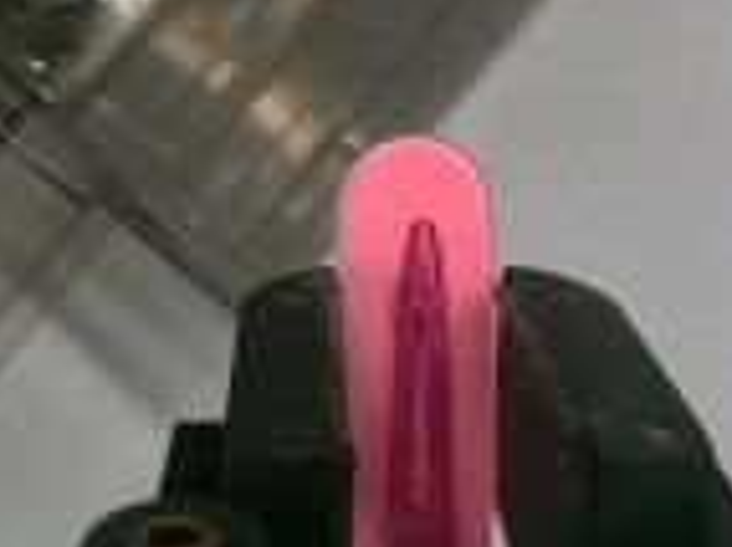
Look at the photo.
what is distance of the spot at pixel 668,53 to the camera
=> Roughly 24.1 cm.
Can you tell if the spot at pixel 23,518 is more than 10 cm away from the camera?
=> yes
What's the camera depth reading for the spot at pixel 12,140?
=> The depth is 15.4 cm.
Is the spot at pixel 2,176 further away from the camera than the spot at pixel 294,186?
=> no
